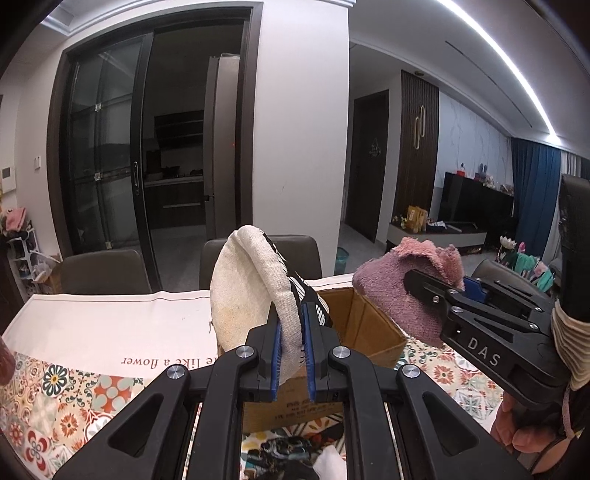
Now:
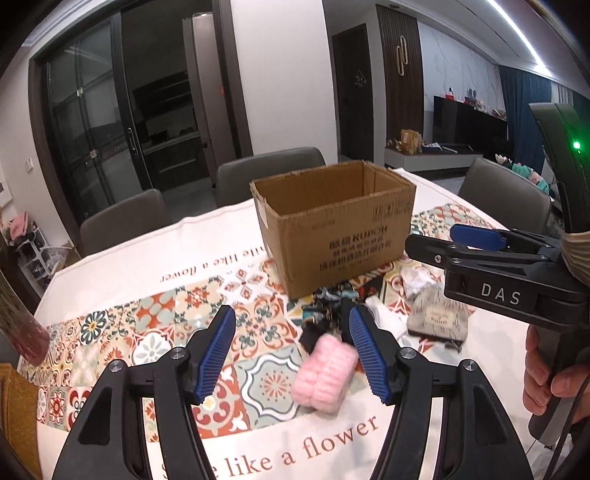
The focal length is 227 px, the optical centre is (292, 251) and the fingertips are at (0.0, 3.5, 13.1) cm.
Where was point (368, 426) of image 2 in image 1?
out of view
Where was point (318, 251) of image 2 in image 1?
[275, 407]
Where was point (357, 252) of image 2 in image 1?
[319, 406]
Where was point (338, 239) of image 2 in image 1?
[297, 401]
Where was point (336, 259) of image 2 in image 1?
[294, 412]
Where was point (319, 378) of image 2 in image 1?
out of view
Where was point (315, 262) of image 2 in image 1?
[270, 413]
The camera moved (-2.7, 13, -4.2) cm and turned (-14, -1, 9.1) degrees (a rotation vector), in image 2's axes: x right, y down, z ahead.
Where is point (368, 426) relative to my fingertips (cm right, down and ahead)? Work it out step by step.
In image 1: out of view, so can't triangulate
Estimated depth ≈ 19.1 cm
Right of the camera ≈ 8.7 cm
Down from the camera ≈ 20.0 cm
From the fingertips = (right, down, depth) - fingertips = (8.7, 20.0, 19.1) - (0.0, 3.5, 13.1) = (8.7, 16.5, 6.0) cm
Between the fingers? no
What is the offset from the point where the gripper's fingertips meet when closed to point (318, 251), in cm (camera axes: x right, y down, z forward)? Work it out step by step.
In image 1: (275, 407)
Lens distortion: too large to triangulate
Estimated depth ≈ 30.7 cm
Right of the camera = (x - centre x) × depth / focal length = (318 - 292) × 30.7 / 227 = 3.5 cm
Down from the camera = (y - centre y) × depth / focal length = (251 - 251) × 30.7 / 227 = 0.0 cm
From the fingertips = (right, down, depth) - fingertips = (3.5, 0.0, 30.7) - (0.0, 3.5, 13.1) = (3.5, -3.5, 17.6) cm
Between the fingers? no
